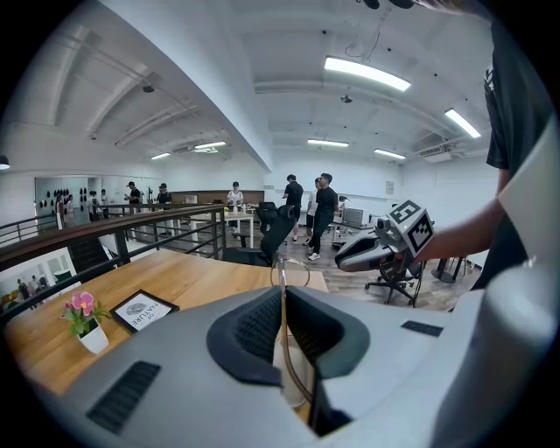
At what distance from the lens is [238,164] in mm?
4643

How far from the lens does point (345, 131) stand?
3.410m

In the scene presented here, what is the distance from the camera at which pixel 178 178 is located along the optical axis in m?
4.757

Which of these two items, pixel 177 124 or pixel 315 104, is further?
pixel 177 124

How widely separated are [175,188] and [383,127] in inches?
315.88

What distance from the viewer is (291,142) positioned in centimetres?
424.0

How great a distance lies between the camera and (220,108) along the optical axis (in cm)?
116.1

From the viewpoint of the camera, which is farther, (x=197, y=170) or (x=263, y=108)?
(x=197, y=170)

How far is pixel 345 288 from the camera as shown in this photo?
5.009 feet

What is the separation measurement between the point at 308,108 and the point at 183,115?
326.6 cm

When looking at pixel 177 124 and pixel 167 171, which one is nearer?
pixel 177 124

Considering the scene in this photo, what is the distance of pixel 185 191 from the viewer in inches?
191.60

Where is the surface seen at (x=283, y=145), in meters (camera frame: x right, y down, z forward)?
(0.072, -2.785, 4.379)

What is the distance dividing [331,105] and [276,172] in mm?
2777

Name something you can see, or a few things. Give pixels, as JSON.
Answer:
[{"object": "wire", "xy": [284, 267]}]

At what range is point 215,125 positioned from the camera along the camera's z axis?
3.194 m

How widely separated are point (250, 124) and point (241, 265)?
260.3cm

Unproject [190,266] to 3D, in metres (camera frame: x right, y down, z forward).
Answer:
(-0.459, 0.223, 0.572)
